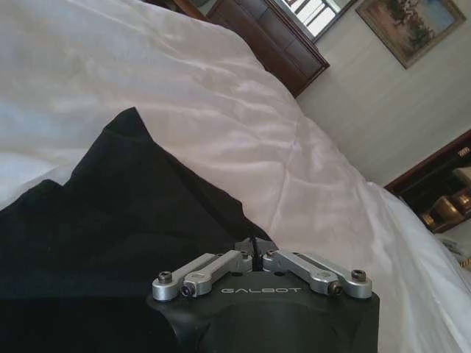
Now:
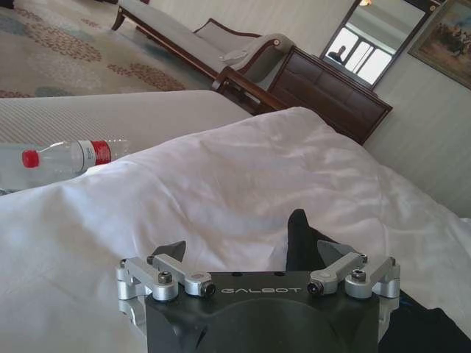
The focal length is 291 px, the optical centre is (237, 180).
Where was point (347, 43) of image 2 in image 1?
out of view
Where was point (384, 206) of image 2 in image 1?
[294, 152]
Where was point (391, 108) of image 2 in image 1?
[328, 65]
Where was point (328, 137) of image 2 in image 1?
[251, 68]
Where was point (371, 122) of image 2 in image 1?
[306, 76]
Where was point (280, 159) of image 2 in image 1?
[159, 57]
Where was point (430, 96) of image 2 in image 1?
[366, 62]
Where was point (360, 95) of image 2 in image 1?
[301, 44]
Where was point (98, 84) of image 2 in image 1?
out of view
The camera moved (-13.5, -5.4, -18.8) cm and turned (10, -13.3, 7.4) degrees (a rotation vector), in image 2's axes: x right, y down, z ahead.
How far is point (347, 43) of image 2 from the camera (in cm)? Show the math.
Same point in image 1: out of view, so can't triangulate
Depth ~ 312.1 cm
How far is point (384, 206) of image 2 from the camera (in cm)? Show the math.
Same point in image 1: (294, 152)
Lens distortion: small
Corrected for the turn = (294, 152) rotated by (-10, 13.3, -7.4) degrees = (367, 191)
Shift in x = 367 - 384 = -17 px
Pixels from centre = 367 - 237 = 130 px
Depth = (focal length * move right - pixels from centre * move ahead) / shift = (291 * (-13.5) - 130 * (-18.8)) / (-17) = (-3928.5 - (-2444)) / (-17) = -1484.5 / (-17) = 87.3 cm
